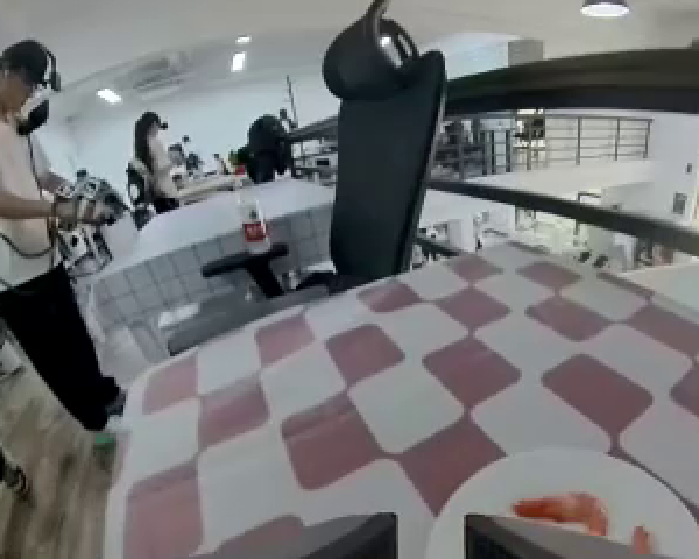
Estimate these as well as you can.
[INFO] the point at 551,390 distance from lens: 24 cm.
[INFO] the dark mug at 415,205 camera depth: Dark mug not visible.
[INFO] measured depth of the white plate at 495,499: 16 cm.
